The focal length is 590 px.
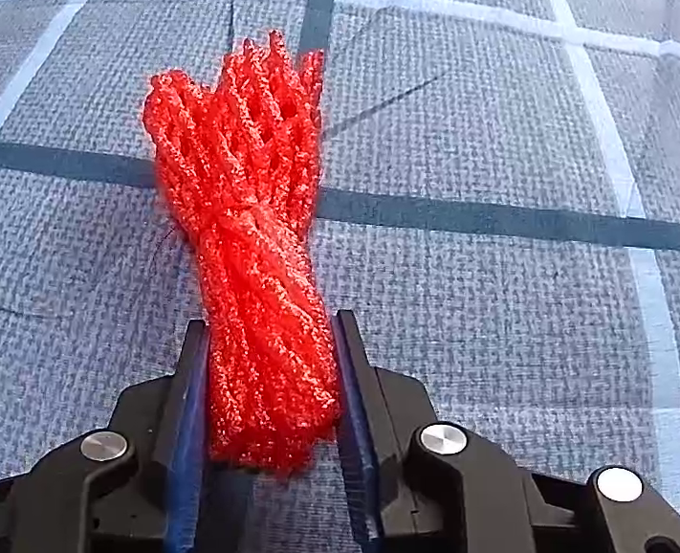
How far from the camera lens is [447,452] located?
78 mm

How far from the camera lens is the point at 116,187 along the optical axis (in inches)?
6.24

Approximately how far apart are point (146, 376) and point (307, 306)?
45 mm

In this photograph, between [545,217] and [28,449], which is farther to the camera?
[545,217]

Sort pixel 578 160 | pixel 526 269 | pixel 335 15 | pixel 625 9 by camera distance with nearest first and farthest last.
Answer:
1. pixel 526 269
2. pixel 578 160
3. pixel 335 15
4. pixel 625 9

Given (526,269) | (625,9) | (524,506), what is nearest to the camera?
(524,506)

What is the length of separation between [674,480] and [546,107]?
0.415 feet

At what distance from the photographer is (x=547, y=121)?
0.184 metres

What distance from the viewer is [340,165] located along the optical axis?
0.168 m

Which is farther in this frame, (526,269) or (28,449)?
(526,269)

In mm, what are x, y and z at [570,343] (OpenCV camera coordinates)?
(58, 18, 140)

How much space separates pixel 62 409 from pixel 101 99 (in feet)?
0.350

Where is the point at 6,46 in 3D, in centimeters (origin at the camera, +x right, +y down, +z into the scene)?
(-13.4, -9.0, 19.7)

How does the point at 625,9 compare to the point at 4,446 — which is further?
the point at 625,9

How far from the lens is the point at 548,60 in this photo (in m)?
0.204

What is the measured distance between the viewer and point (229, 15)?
205 millimetres

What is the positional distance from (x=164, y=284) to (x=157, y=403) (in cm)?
5.9

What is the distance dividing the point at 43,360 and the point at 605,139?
0.181 metres

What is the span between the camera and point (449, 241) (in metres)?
0.156

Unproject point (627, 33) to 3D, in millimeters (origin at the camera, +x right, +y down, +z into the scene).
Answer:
(128, -98, 219)

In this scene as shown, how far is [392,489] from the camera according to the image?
0.076 metres

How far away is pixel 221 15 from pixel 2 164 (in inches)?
3.92

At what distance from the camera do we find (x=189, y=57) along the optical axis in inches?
7.52
